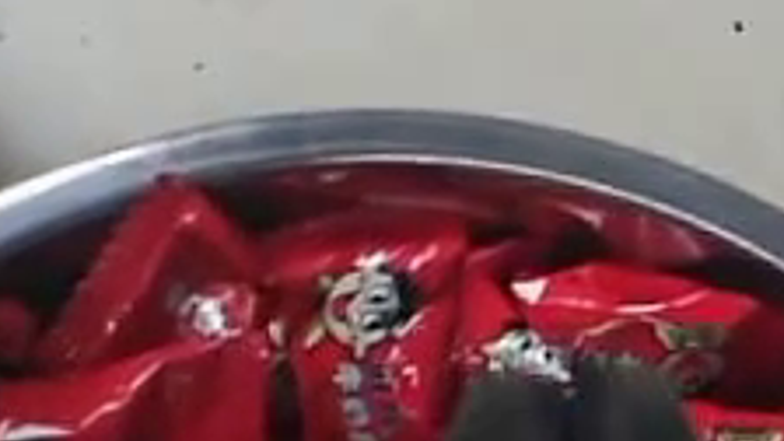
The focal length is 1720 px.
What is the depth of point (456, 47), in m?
0.290
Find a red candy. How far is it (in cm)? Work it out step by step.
Pixel: (362, 281)
Edges: (288, 343), (449, 343)
Size in pixels = 449 - 288 = 161 px
Physical size ~ 2.1 cm
Depth = focal length * physical size / size in pixels = 1720 * 2.1 / 161 = 22.4 cm
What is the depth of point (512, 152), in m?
0.245
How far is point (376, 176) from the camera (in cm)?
24.2
